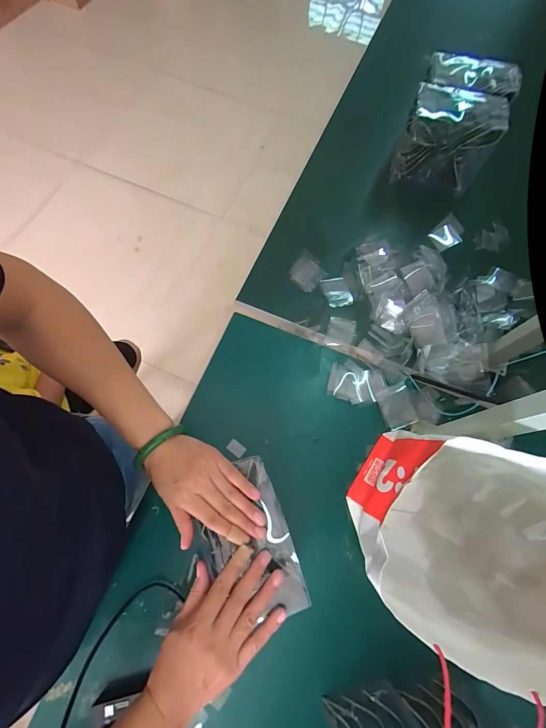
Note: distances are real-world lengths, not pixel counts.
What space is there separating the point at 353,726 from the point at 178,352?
126.8cm

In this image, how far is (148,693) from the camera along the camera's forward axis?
349 mm

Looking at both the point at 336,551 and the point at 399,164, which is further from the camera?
the point at 399,164

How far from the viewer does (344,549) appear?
1.849ft

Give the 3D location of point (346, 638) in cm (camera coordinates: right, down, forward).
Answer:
(10.8, 40.6, 51.2)

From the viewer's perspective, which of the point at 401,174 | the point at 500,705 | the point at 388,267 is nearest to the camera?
the point at 500,705

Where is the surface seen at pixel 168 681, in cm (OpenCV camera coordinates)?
(-10.6, 32.0, 35.0)

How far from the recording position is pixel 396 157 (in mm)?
863

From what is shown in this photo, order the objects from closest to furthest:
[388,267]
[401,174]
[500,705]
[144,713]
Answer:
[144,713]
[500,705]
[388,267]
[401,174]

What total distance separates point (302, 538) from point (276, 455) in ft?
0.474

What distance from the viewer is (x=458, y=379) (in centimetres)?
62.7

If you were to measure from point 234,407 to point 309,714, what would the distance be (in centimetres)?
44.8

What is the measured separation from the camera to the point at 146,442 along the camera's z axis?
1.379 feet

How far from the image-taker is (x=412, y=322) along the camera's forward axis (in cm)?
69.2

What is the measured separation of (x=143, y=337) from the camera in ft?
4.833

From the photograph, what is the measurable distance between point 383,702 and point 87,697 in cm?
41.2

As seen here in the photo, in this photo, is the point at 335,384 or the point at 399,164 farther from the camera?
the point at 399,164

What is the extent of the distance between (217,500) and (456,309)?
2.013 feet

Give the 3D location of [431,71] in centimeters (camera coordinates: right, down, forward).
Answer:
(35.7, -66.0, 78.1)

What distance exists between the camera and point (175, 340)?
146.9 centimetres

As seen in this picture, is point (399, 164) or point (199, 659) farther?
point (399, 164)

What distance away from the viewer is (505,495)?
56.8 centimetres

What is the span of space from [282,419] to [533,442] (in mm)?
368
